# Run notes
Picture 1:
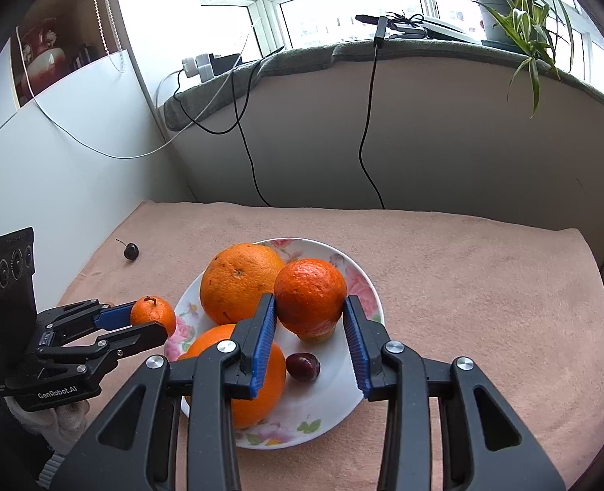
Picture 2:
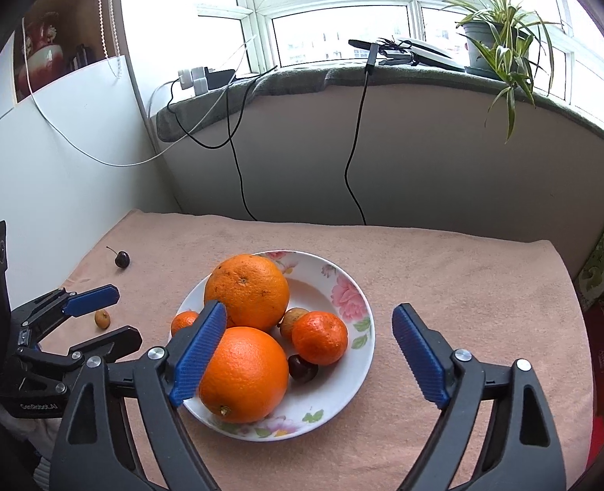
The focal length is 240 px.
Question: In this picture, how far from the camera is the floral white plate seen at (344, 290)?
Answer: 203 millimeters.

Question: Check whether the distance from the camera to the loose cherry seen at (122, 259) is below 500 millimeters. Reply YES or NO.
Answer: YES.

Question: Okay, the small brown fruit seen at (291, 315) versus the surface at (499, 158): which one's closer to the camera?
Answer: The small brown fruit seen at (291, 315).

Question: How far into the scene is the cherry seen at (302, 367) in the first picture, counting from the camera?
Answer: 145 millimeters.

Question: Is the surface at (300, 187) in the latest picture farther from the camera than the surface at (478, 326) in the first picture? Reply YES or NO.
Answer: YES.

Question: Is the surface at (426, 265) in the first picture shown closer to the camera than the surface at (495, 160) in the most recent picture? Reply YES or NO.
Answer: YES.

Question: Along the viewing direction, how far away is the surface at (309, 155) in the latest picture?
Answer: 393 millimeters.

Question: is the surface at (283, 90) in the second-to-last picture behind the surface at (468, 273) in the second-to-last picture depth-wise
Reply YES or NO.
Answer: YES.

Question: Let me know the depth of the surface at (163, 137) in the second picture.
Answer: 460 millimeters.

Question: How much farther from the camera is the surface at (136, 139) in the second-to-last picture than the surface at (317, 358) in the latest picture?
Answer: 282 millimeters.

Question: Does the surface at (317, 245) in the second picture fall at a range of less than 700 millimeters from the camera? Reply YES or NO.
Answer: YES.

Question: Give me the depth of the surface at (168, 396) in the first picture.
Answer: 60 millimeters.

